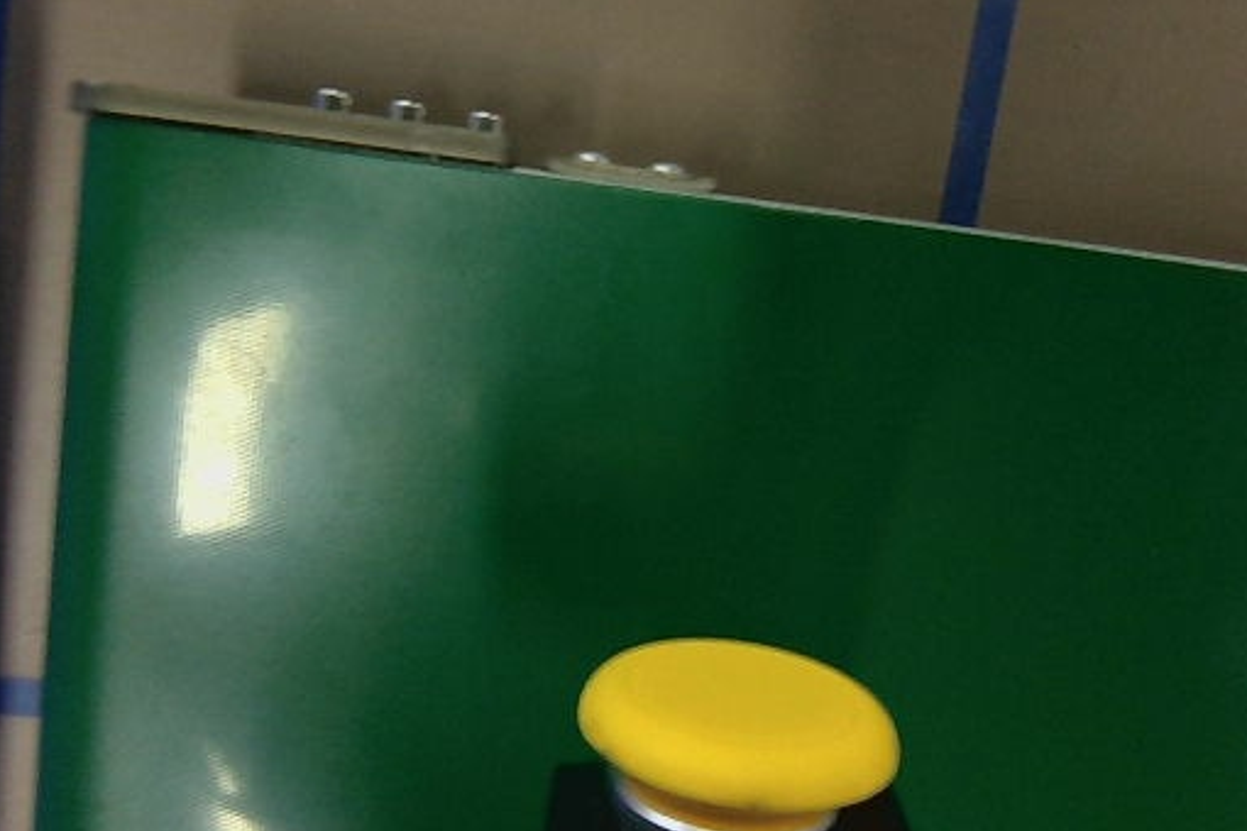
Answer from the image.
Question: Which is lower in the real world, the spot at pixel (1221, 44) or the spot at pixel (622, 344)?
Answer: The spot at pixel (1221, 44) is lower.

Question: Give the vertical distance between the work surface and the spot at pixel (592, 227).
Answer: It's 6.9 centimeters up.

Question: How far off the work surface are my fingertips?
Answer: I'd estimate 13.9 centimeters.

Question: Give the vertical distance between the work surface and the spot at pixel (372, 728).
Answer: It's 7.0 centimeters up.

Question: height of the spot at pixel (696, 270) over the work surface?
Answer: Its height is 6.9 centimeters.

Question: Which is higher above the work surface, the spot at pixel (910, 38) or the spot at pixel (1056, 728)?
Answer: It's the spot at pixel (1056, 728).

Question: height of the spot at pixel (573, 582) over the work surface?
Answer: It's 7.0 centimeters up.

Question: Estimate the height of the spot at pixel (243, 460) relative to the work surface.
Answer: Its height is 7.0 centimeters.

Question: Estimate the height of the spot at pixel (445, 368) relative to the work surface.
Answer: Its height is 6.9 centimeters.

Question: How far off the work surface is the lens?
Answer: The camera is at 28.8 centimeters.

